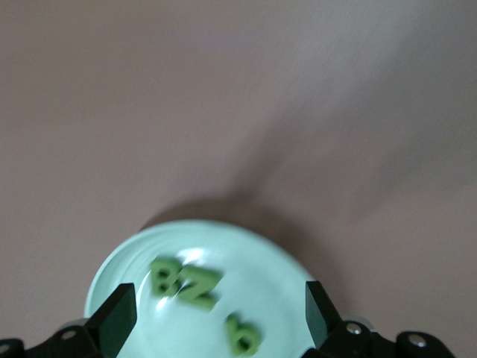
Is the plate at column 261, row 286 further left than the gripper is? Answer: no
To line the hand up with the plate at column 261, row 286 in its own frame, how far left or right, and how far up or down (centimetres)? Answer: right: 2.8 cm, down: 2.9 cm
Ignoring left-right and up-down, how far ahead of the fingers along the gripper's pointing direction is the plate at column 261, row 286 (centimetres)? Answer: 5.6 cm
